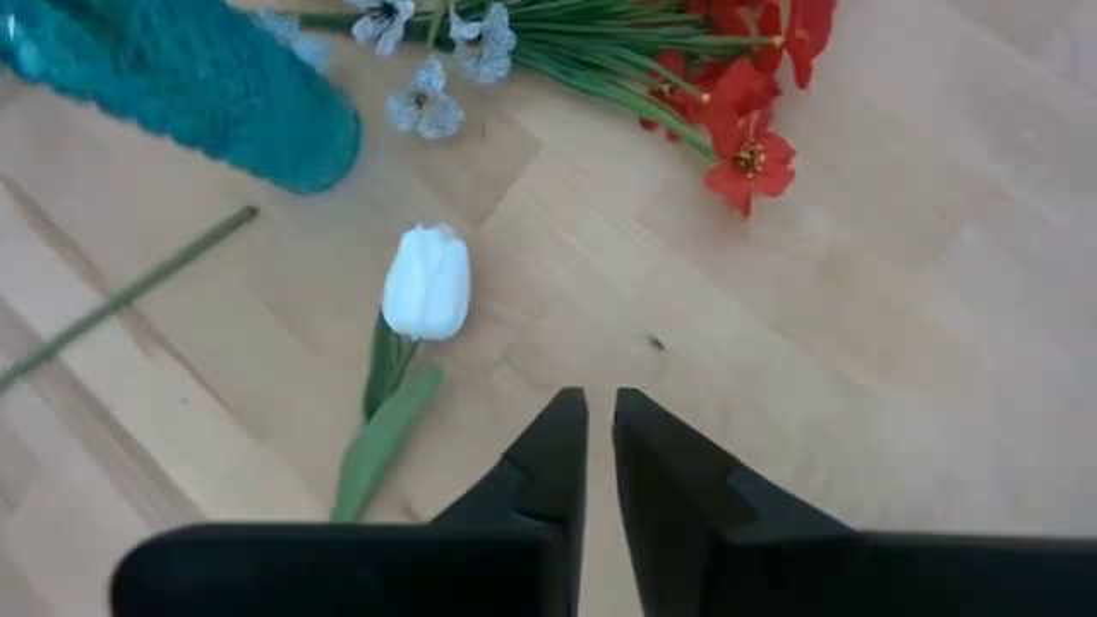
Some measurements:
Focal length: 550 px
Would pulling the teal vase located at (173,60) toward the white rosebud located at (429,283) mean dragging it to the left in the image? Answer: No
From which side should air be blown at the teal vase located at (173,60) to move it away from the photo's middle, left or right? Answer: Right
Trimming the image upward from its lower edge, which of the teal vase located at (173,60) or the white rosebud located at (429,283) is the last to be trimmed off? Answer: The teal vase
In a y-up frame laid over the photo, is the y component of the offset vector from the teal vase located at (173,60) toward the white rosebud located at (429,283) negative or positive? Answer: Negative
